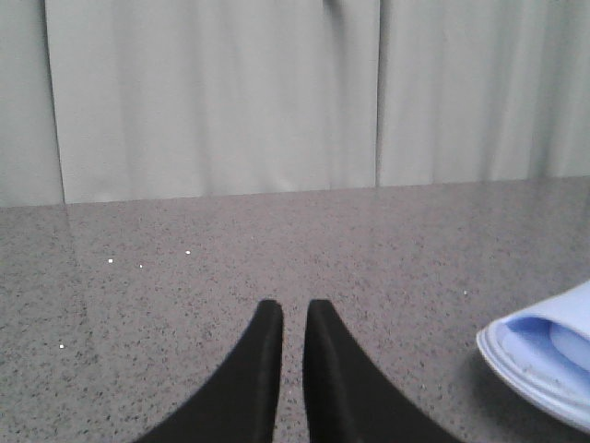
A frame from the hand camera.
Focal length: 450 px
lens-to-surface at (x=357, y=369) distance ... 8.1 cm
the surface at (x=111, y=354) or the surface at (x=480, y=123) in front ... the surface at (x=111, y=354)
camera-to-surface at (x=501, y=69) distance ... 68.4 cm
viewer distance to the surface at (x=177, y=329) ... 33.3 cm
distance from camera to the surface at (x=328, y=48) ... 62.3 cm
